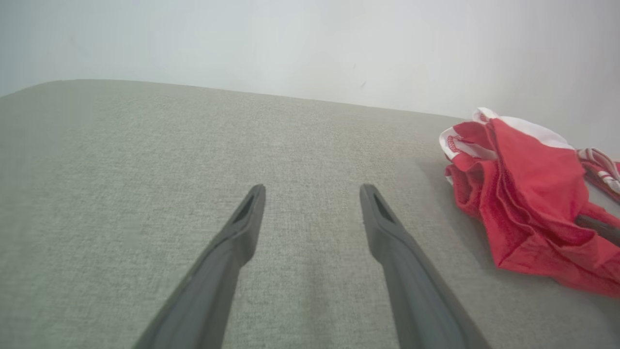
Question: Between the surface at (x=95, y=36) and the surface at (x=490, y=68), which is nearer the lens?
Answer: The surface at (x=95, y=36).

Question: Tell me which of the surface at (x=463, y=24) and the surface at (x=136, y=193) sits nearer to the lens.
Answer: The surface at (x=136, y=193).

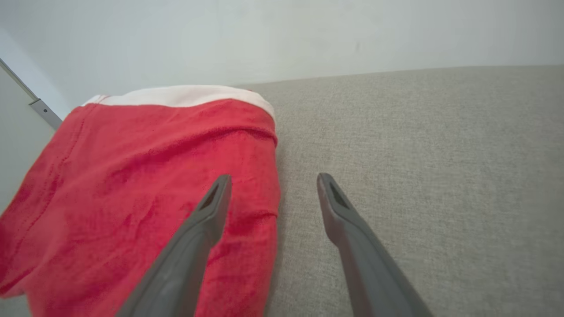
Question: Between the surface at (x=235, y=48) and the surface at (x=215, y=235), which is nearer the lens?
Answer: The surface at (x=215, y=235).

Question: Tell me which of the surface at (x=474, y=53) and the surface at (x=306, y=177) sits nearer to the lens.
Answer: The surface at (x=306, y=177).

